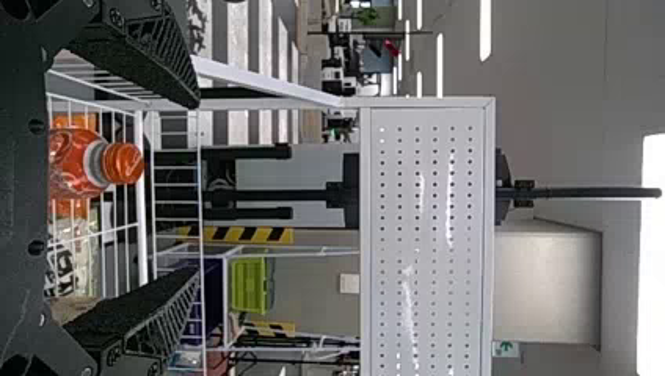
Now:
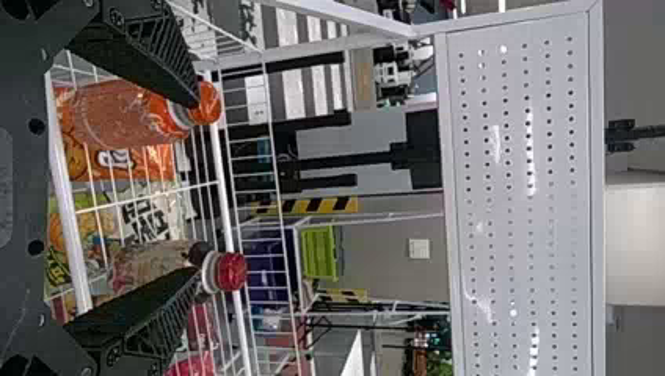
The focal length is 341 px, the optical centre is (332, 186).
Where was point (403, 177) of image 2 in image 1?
[337, 215]
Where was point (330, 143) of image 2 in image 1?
[270, 172]
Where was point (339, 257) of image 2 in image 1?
[269, 290]
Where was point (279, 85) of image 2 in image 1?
[224, 109]
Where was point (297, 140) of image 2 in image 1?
[236, 168]
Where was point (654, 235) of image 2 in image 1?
[551, 279]
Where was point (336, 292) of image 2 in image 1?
[263, 325]
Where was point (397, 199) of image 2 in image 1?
[331, 234]
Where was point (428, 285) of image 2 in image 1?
[356, 321]
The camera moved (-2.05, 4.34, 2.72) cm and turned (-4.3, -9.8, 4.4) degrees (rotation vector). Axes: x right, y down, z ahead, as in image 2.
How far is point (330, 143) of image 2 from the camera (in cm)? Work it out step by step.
Same point in image 1: (270, 172)
Lens distortion: small
With the camera's turn undone = (270, 172) rotated by (4.3, 9.8, -4.4) degrees = (327, 149)
Parallax in y = 149 - 143 = 6 px, too small to triangulate
Estimated depth ~ 225.7 cm
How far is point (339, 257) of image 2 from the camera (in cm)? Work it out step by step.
Same point in image 1: (269, 290)
Lens distortion: small
With the camera's turn undone = (269, 290) rotated by (4.3, 9.8, -4.4) degrees = (336, 263)
Parallax in y = 263 - 257 = 6 px, too small to triangulate
Estimated depth ~ 206.7 cm
